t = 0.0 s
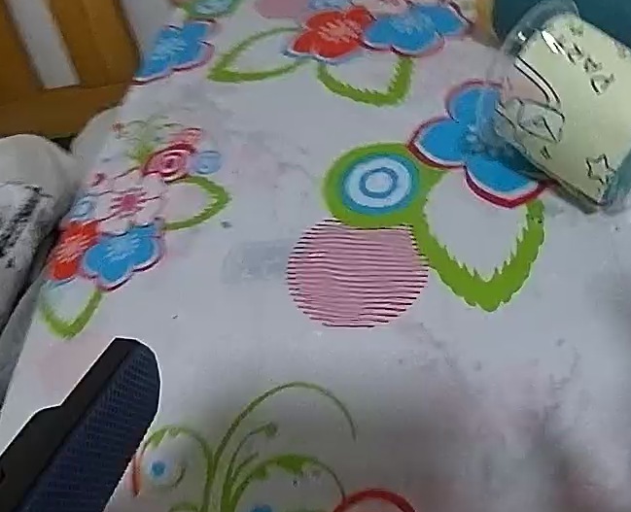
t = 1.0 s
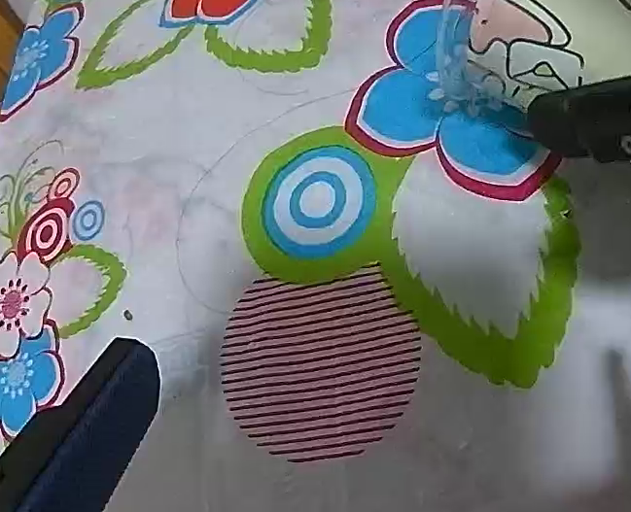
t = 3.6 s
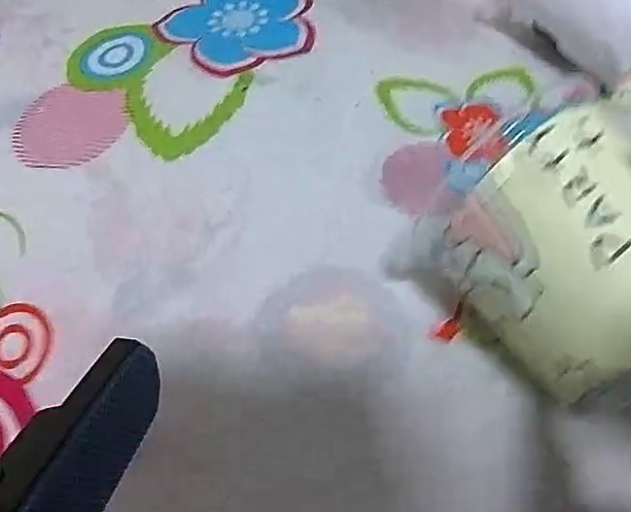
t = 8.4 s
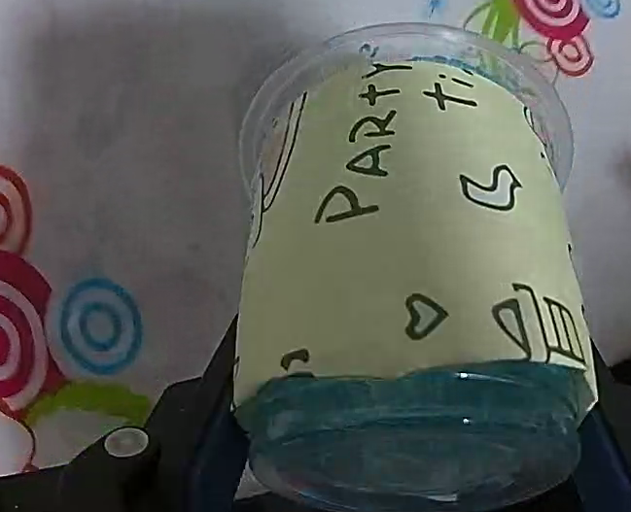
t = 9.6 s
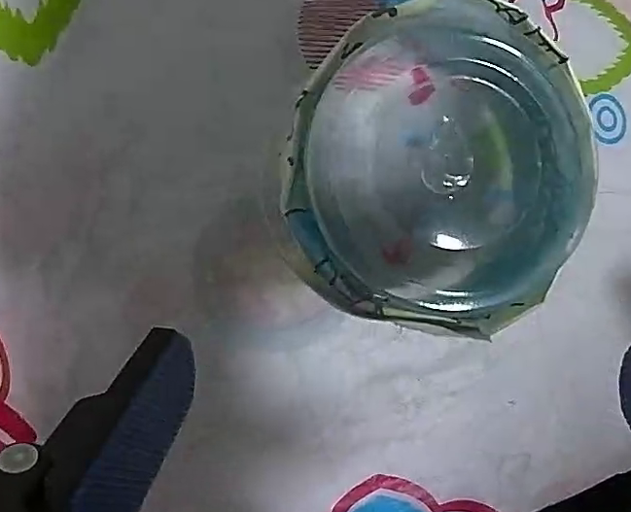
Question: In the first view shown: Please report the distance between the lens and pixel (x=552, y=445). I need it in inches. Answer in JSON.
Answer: {"value_in": 7.1}

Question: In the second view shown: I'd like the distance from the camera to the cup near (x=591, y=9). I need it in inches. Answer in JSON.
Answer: {"value_in": 4.6}

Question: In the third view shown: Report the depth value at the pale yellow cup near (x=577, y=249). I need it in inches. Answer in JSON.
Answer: {"value_in": 5.2}

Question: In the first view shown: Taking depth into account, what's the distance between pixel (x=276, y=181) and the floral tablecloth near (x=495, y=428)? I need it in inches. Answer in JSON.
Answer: {"value_in": 6.2}

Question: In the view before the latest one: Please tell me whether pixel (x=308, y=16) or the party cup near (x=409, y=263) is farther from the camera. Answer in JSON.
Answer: {"value": "pixel (x=308, y=16)"}

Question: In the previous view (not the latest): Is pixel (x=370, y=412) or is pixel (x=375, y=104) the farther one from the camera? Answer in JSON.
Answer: {"value": "pixel (x=375, y=104)"}

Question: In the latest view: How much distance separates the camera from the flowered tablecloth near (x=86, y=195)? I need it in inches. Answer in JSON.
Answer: {"value_in": 6.6}

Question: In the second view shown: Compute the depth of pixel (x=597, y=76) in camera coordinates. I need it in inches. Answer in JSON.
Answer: {"value_in": 4.9}

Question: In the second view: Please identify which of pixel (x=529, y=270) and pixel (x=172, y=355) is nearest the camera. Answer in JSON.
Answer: {"value": "pixel (x=529, y=270)"}

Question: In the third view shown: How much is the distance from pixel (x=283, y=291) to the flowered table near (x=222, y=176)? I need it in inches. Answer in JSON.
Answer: {"value_in": 2.3}

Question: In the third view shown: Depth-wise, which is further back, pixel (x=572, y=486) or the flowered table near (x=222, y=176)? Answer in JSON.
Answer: {"value": "flowered table near (x=222, y=176)"}

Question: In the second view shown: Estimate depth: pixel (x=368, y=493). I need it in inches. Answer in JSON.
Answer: {"value_in": 5.6}

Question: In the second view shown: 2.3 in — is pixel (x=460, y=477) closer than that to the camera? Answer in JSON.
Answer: {"value": false}

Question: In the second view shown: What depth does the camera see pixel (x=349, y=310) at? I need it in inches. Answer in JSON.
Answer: {"value_in": 6.6}

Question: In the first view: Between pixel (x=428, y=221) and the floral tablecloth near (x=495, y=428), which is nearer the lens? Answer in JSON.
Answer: {"value": "floral tablecloth near (x=495, y=428)"}

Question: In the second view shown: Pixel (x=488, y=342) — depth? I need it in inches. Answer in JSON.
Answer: {"value_in": 5.9}

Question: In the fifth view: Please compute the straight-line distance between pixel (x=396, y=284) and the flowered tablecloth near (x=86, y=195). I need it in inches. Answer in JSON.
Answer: {"value_in": 4.2}

